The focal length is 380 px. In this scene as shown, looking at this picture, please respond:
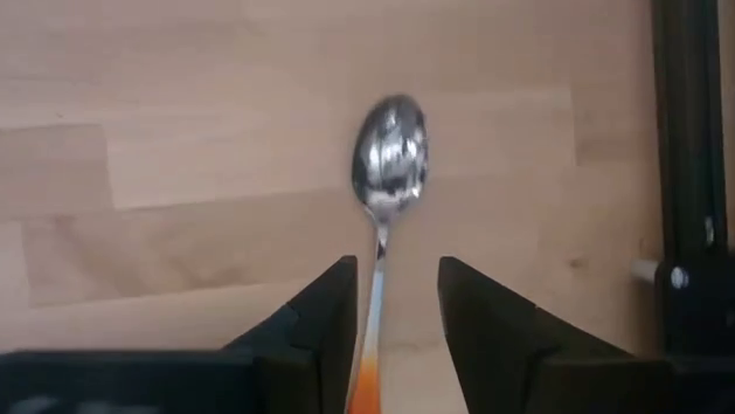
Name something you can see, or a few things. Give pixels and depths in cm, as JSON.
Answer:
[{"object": "spoon", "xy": [390, 163], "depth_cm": 19.5}]

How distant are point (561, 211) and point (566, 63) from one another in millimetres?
89

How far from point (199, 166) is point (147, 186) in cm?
3.1

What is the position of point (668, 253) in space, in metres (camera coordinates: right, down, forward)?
(0.185, 0.028, 0.230)

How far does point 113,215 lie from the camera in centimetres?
21.1

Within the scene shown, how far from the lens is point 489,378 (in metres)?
0.068

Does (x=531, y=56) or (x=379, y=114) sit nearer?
(x=379, y=114)

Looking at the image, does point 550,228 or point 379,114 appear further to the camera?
point 550,228

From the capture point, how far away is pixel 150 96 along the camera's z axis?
8.31 inches

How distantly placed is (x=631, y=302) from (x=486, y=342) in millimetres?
220

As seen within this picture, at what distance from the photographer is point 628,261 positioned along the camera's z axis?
0.232m

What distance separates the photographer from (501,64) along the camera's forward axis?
8.83 inches

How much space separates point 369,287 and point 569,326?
0.164 meters

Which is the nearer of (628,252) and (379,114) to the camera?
(379,114)

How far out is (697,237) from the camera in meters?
0.220

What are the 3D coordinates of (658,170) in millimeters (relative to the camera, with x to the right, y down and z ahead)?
(181, -23, 233)

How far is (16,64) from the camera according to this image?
0.206 metres

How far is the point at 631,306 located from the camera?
0.232 m
